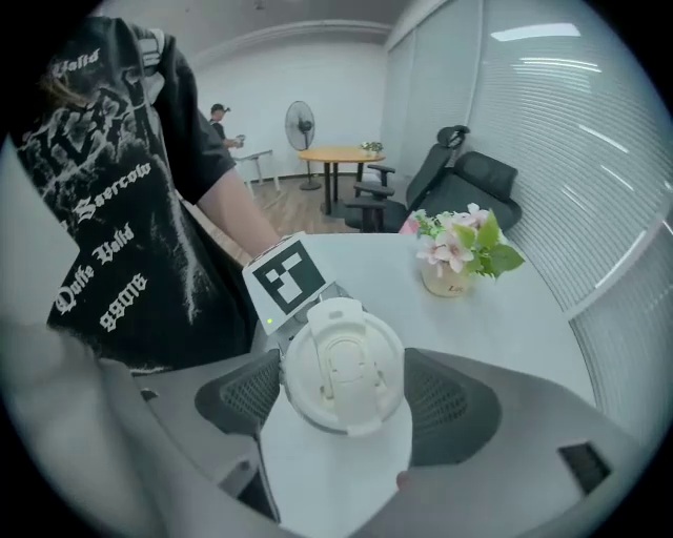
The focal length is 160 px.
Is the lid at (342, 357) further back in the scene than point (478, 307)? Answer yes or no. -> no
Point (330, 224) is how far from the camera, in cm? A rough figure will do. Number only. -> 200
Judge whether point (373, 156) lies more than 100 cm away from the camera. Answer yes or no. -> yes
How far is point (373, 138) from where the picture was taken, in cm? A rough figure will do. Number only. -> 247
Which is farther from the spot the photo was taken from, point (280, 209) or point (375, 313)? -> point (280, 209)
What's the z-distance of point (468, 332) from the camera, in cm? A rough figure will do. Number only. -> 28
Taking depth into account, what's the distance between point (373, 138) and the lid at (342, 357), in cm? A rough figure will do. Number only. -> 361
